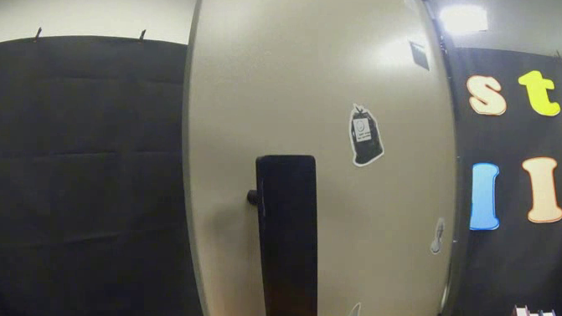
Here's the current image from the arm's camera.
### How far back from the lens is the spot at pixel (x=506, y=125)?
0.846 m.

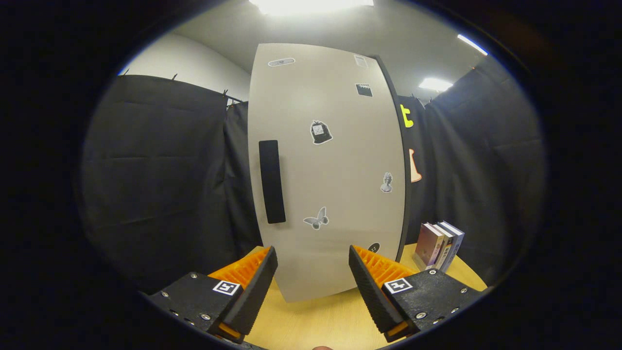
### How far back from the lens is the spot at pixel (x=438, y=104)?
0.883 m.

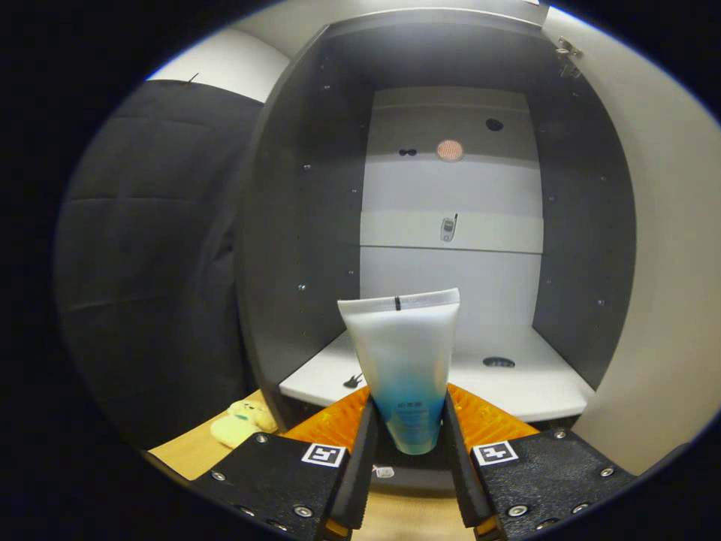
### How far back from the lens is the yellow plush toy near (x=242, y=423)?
0.370 m.

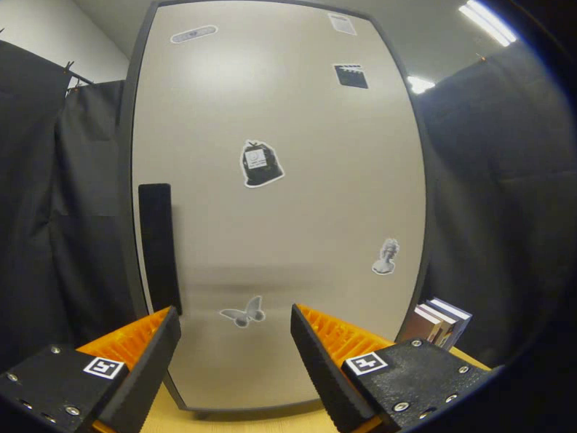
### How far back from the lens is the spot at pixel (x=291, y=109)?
0.238 m.

